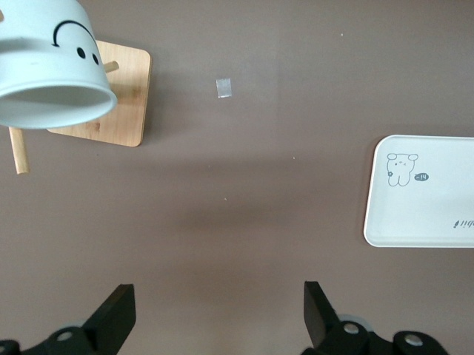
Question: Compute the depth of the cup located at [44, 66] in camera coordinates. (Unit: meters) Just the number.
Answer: 0.20

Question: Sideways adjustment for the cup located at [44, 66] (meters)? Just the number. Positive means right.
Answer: -0.13

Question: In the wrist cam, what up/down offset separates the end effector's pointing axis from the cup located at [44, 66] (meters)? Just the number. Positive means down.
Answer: -0.14

